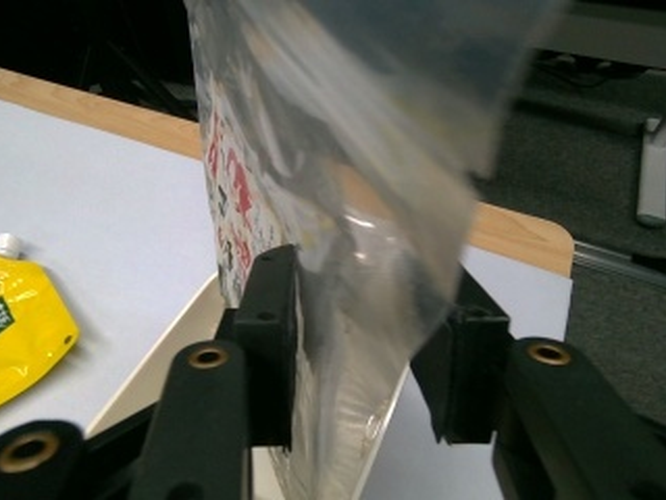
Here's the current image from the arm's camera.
Operator: is the spot at pixel [157, 117] nearer to camera compared to the spot at pixel [69, 76]
Answer yes or no.
Robot: Yes.
Operator: Give me the range from the camera to the spot at pixel [98, 342].
Robot: 325 mm.
Operator: Say which is more distant from the camera: the spot at pixel [94, 286] or the spot at pixel [198, 167].
Robot: The spot at pixel [198, 167].
Operator: What's the camera's distance to the spot at pixel [167, 276]?
Robot: 364 mm.
Operator: How far is the spot at pixel [198, 167] away from the spot at pixel [69, 76]?
Robot: 1359 mm.
